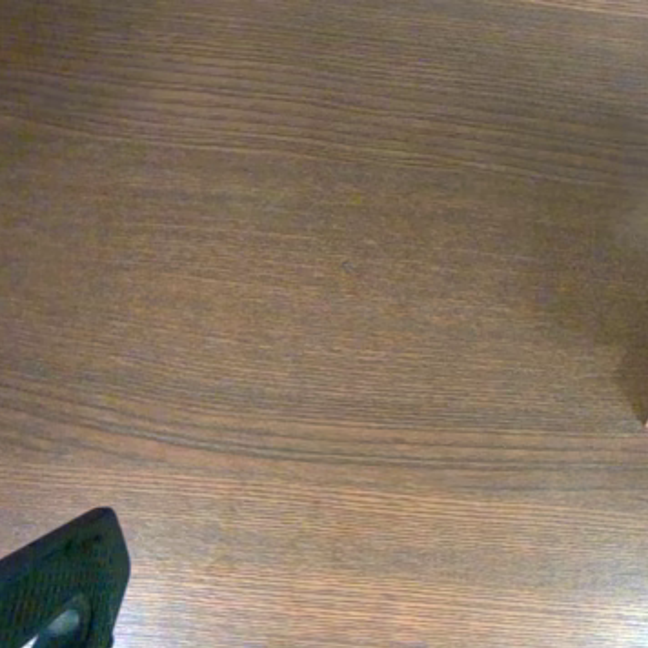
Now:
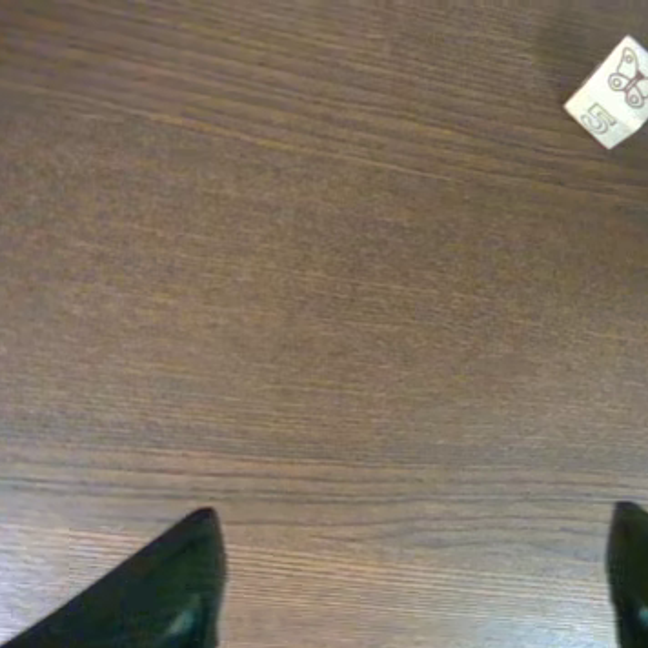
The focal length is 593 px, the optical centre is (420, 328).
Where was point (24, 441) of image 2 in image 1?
[403, 426]
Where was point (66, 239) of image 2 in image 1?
[425, 264]
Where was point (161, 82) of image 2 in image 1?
[486, 139]
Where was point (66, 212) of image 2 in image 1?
[423, 243]
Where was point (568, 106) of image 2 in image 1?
out of view
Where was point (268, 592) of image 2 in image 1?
[600, 547]
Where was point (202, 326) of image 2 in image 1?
[533, 328]
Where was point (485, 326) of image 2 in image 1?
out of view
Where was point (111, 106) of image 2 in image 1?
[451, 160]
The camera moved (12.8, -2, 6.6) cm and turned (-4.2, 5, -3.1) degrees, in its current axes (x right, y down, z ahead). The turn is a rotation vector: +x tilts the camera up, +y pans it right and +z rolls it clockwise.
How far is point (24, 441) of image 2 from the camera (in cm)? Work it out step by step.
In image 1: (403, 426)
Lens distortion: small
With the camera's turn undone = (403, 426) rotated by (4.2, -5, 3.1) degrees = (347, 380)
Shift in x = 347 - 24 = 323 px
Pixels from centre = 347 - 420 = -73 px
Depth = (focal length * move right - pixels from centre * move ahead) / shift = (593 * 12.8 - (-73) * 6.6) / 323 = (7590.4 - (-481.8)) / 323 = 8072.2 / 323 = 25.0 cm
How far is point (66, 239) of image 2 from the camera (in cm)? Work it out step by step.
In image 1: (425, 264)
Lens distortion: small
With the camera's turn undone = (425, 264) rotated by (4.2, -5, 3.1) degrees = (378, 218)
Shift in x = 378 - 66 = 312 px
Pixels from centre = 378 - 420 = -42 px
Depth = (focal length * move right - pixels from centre * move ahead) / shift = (593 * 12.8 - (-42) * 6.6) / 312 = (7590.4 - (-277.2)) / 312 = 7867.6 / 312 = 25.2 cm
